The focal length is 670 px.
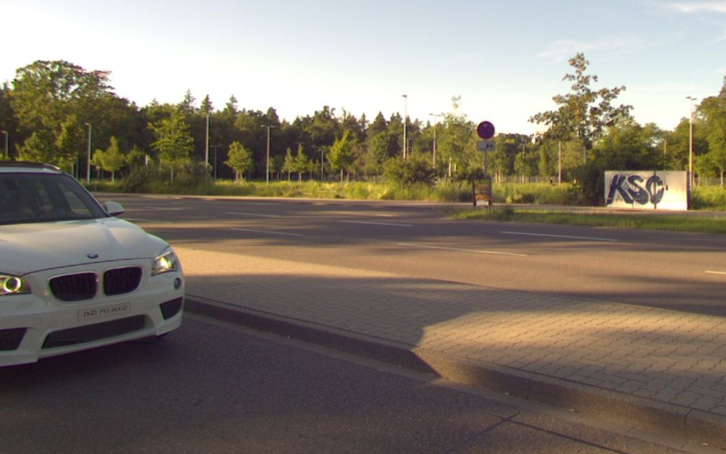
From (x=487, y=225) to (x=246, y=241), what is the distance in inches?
282

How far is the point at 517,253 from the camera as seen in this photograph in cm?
1188

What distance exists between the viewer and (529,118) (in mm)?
28320

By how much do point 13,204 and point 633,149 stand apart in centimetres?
2449

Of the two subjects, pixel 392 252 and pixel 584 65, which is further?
pixel 584 65

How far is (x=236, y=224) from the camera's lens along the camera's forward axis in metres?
19.9

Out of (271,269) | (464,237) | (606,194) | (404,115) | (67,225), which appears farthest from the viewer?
(404,115)

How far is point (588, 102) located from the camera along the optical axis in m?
28.0

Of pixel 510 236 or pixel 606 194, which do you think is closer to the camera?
pixel 510 236

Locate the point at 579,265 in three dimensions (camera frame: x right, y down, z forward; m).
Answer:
(3.28, 0.58, 10.03)

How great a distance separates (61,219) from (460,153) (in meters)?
27.1

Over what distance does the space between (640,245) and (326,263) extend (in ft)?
21.0

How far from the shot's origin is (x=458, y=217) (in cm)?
2190

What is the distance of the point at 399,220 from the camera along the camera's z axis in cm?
2135

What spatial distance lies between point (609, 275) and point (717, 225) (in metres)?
9.85

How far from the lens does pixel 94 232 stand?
617 cm

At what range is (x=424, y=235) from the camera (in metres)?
15.6

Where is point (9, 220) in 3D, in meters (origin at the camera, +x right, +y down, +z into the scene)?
(-3.13, -0.07, 6.36)

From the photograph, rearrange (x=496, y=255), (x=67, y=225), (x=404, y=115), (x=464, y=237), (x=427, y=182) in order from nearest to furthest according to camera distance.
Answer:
1. (x=67, y=225)
2. (x=496, y=255)
3. (x=464, y=237)
4. (x=427, y=182)
5. (x=404, y=115)

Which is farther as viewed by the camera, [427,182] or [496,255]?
[427,182]

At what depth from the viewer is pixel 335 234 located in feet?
53.4

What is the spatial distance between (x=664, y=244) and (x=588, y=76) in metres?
16.5

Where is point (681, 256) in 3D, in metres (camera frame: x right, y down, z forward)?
(5.34, 0.49, 10.98)
